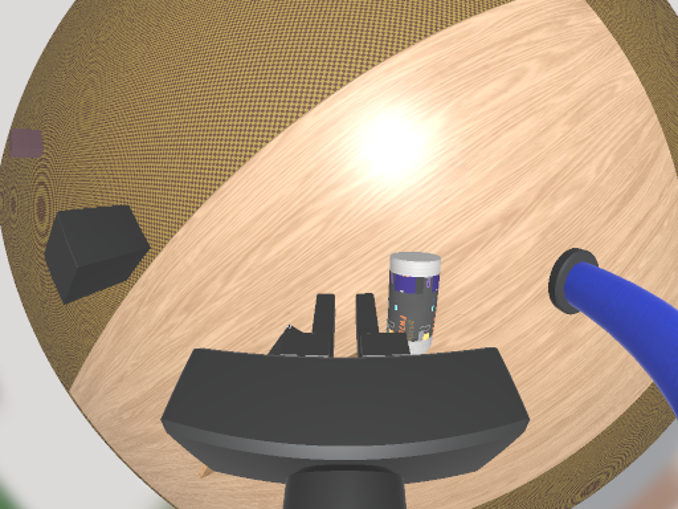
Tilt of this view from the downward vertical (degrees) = 13
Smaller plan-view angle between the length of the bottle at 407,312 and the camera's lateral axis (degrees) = 90
